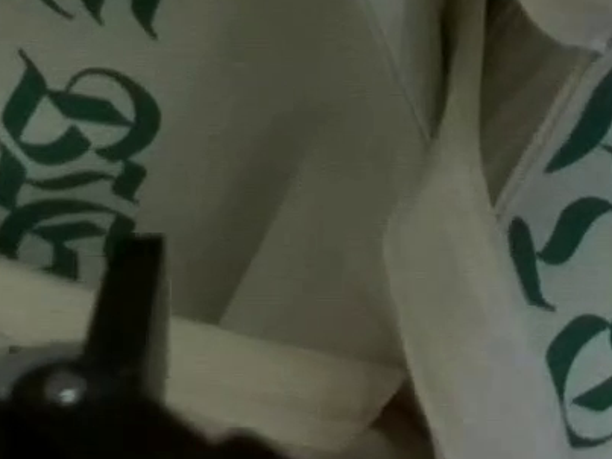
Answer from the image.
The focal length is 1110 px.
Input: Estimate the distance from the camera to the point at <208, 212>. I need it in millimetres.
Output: approx. 285 millimeters
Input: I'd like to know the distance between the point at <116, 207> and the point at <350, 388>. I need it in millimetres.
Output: approx. 73 millimeters
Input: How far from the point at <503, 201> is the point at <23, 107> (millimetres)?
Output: approx. 124 millimeters
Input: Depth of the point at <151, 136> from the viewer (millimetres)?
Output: approx. 266 millimeters
